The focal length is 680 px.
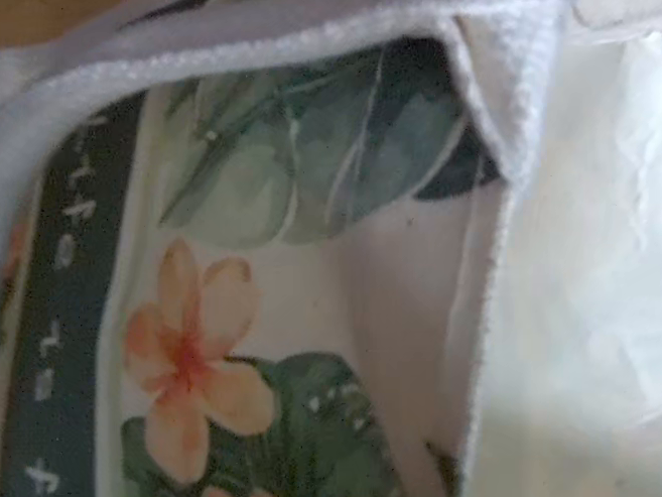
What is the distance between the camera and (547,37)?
0.280 feet

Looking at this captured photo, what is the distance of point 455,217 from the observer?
8.8cm

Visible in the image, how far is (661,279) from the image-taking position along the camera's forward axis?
0.666 ft

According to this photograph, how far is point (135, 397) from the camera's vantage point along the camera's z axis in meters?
0.147

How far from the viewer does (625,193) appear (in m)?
0.199

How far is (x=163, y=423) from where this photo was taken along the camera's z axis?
0.140m
